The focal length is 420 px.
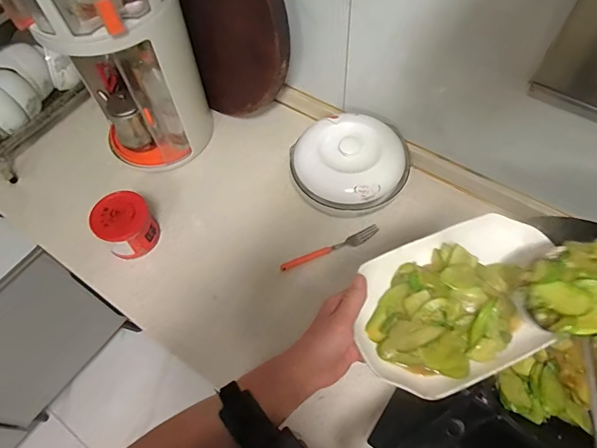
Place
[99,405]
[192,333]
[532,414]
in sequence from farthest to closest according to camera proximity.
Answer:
[99,405] → [192,333] → [532,414]

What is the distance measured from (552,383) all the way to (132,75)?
32.73 inches

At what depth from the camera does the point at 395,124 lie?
32.28 inches

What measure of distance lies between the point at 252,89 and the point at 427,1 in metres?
0.341

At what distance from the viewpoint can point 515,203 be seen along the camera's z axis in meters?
0.784

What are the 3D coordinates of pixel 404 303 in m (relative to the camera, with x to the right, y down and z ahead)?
(0.120, 0.089, 0.476)

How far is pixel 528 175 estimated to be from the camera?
0.753 metres

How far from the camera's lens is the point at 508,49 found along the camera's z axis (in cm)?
64.8

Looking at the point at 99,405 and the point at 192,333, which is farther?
the point at 99,405

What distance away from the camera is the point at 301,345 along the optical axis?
453 millimetres

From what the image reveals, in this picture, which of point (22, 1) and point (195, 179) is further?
point (195, 179)

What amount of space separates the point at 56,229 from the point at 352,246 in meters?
0.623

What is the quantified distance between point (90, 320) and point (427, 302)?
1053 mm

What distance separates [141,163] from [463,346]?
72.5cm

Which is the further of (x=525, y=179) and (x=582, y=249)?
(x=525, y=179)

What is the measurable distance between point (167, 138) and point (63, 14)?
1.065 ft

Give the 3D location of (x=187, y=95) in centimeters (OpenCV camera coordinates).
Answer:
(-21.8, -25.3, 83.0)

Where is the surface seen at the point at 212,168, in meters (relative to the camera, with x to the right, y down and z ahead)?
(-0.179, -0.114, 0.877)

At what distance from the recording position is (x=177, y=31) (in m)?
0.742

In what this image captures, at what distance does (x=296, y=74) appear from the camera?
914mm

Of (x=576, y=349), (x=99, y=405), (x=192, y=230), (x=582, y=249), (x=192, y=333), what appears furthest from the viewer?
(x=99, y=405)

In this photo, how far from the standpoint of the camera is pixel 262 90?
0.807 m

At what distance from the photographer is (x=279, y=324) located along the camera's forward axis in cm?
76.1
